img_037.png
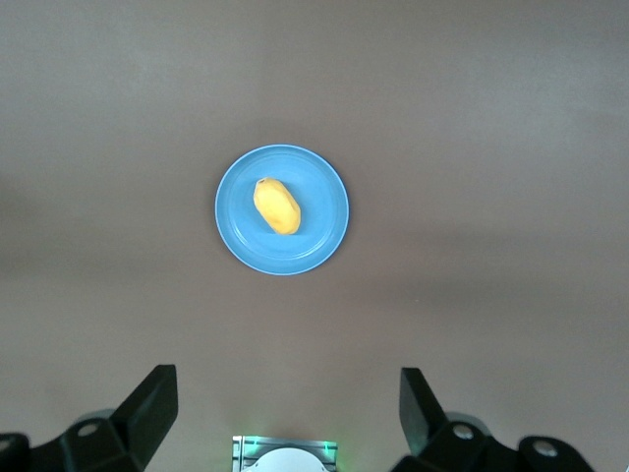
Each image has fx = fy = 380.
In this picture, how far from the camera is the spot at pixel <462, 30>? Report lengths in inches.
20.6 inches
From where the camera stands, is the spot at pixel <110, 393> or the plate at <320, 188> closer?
The plate at <320, 188>
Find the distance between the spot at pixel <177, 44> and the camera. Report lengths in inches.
20.7 inches
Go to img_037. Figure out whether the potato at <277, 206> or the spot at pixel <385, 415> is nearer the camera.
The potato at <277, 206>
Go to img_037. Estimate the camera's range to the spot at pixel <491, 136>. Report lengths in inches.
21.8 inches
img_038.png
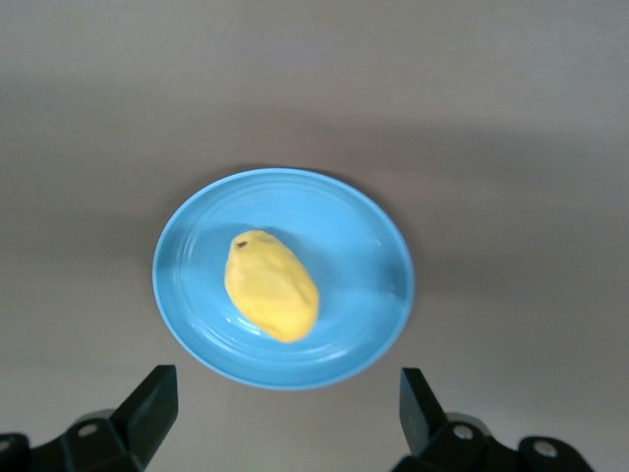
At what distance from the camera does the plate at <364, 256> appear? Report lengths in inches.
11.3 inches
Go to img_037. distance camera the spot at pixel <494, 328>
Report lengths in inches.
24.4 inches
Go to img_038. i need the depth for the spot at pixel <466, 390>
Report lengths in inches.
13.3 inches
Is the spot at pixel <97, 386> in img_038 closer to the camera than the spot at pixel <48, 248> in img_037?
Yep
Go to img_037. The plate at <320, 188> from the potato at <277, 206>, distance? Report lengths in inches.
3.1 inches
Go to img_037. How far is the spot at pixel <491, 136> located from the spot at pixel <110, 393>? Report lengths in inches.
29.7 inches
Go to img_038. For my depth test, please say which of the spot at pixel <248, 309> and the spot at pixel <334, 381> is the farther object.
The spot at pixel <334, 381>
